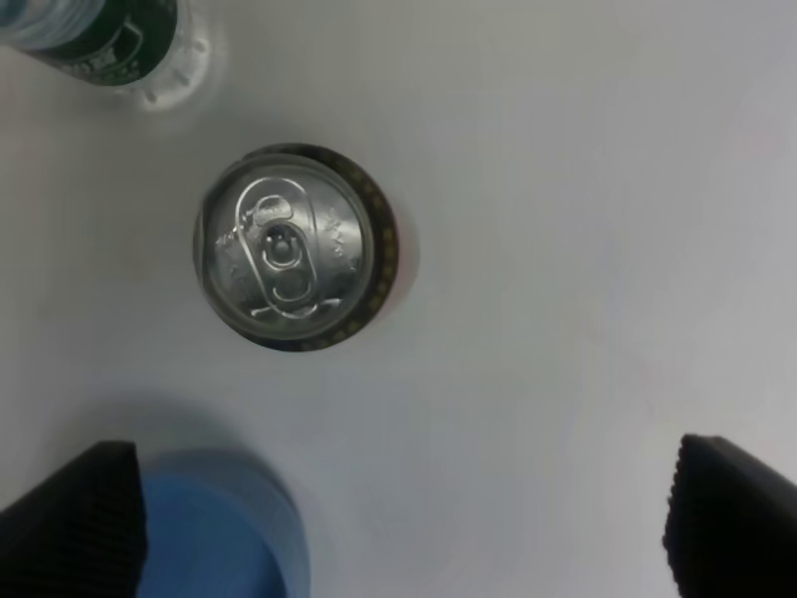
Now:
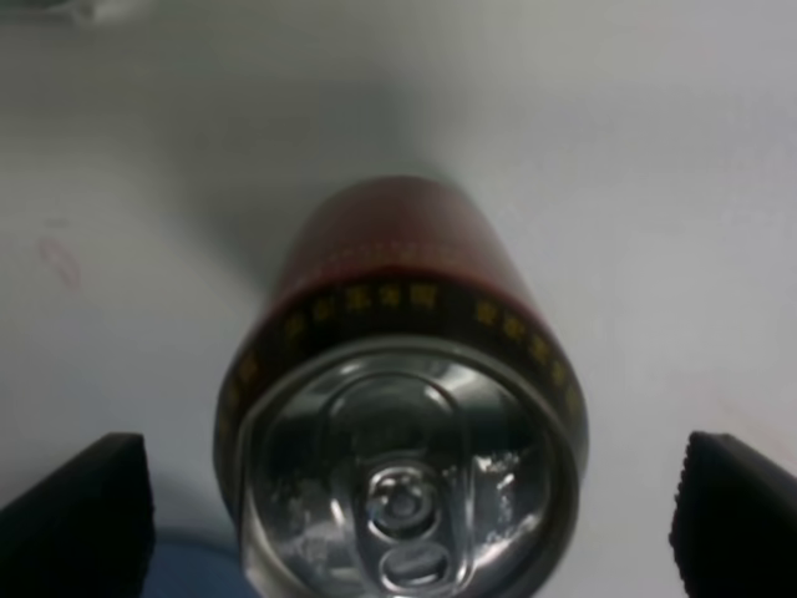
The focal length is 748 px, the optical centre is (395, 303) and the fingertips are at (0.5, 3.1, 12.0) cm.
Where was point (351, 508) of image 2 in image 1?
[254, 250]
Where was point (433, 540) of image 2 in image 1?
[299, 267]
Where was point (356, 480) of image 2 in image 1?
[256, 235]
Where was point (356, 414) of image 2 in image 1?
[256, 200]
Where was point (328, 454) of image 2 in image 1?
[242, 222]
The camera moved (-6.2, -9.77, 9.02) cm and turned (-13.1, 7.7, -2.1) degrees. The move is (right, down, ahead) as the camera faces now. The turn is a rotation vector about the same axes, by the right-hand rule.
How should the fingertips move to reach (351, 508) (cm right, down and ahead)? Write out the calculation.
Same point in image 1: (254, 250)
Lens distortion: small
Corrected for the turn = (254, 250) rotated by (13.1, -7.7, 2.1) degrees = (143, 59)
Disparity in y = 59 - 508 = -449 px
Pixels from centre = 59 - 303 = -244 px
Depth = (focal length * move down - pixels from centre * move ahead) / disparity = (748 * (-9.77) - (-244) * 9.02) / (-449) = (-7307.96 - (-2200.88)) / (-449) = -5107.08 / (-449) = 11.4 cm
Right of the camera = (x - centre x) * depth / focal length = (351 - 395) * 11.4 / 748 = -0.7 cm
Down from the camera = (y - centre y) * depth / focal length = (508 - 303) * 11.4 / 748 = 3.1 cm
From the fingertips = (right, down, depth) - fingertips = (-0.7, 3.1, 11.4) - (0.5, 3.1, 12.0) = (-1.2, 0.0, -0.6) cm
Between the fingers? yes
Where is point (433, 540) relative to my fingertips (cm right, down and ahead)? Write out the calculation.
Same point in image 1: (299, 267)
Lens distortion: small
Corrected for the turn = (299, 267) rotated by (13.1, -7.7, 2.1) degrees = (193, 81)
Disparity in y = 81 - 540 = -459 px
Pixels from centre = 81 - 303 = -222 px
Depth = (focal length * move down - pixels from centre * move ahead) / disparity = (748 * (-9.77) - (-222) * 9.02) / (-459) = (-7307.96 - (-2002.44)) / (-459) = -5305.52 / (-459) = 11.6 cm
Right of the camera = (x - centre x) * depth / focal length = (433 - 395) * 11.6 / 748 = 0.6 cm
Down from the camera = (y - centre y) * depth / focal length = (540 - 303) * 11.6 / 748 = 3.7 cm
From the fingertips = (right, down, depth) - fingertips = (0.6, 3.7, 11.6) - (0.5, 3.1, 12.0) = (0.1, 0.6, -0.4) cm
Between the fingers? yes
